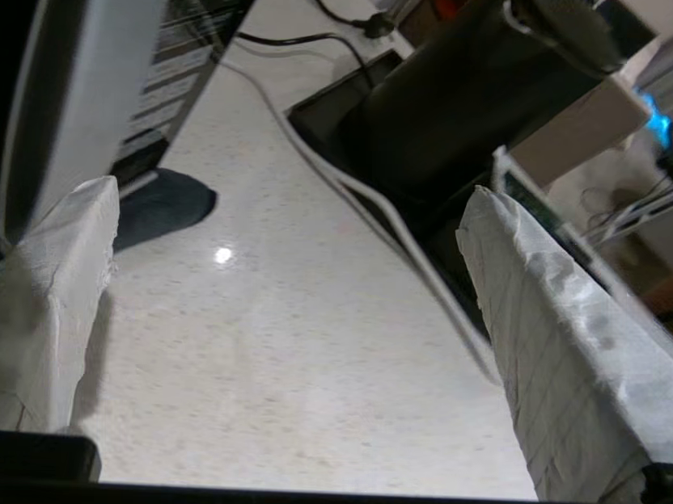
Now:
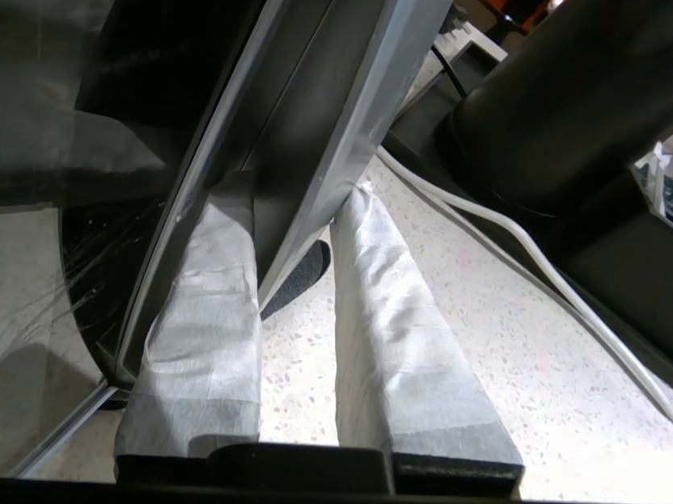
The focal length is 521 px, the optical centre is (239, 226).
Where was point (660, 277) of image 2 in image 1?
hidden
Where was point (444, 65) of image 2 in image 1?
[361, 64]
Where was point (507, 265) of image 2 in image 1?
[379, 237]
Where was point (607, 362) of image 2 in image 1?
[448, 326]
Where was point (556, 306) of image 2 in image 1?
[415, 277]
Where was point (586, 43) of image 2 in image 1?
[455, 56]
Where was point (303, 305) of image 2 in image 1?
[190, 240]
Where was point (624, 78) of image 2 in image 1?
[480, 89]
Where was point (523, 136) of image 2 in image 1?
[405, 129]
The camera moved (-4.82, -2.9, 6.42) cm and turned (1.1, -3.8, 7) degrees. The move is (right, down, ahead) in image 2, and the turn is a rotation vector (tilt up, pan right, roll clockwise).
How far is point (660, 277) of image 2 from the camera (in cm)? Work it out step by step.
Match in image 1: hidden, so can't triangulate
Depth ≈ 36.0 cm
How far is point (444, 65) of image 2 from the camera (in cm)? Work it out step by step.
Match in image 1: (361, 64)
Lens distortion: small
Without the rotation = (361, 64) rotated by (-1.1, 3.8, -7) degrees = (377, 56)
Parallax in x = 377 − 444 = -67 px
Pixels from centre = 377 − 239 = 138 px
Depth = (focal length × move right − pixels from centre × move ahead) ÷ parallax = (521 × (-4.82) − 138 × 6.42) ÷ (-67) = (-2511.22 − 885.96) ÷ (-67) = -3397.18 ÷ (-67) = 50.7 cm
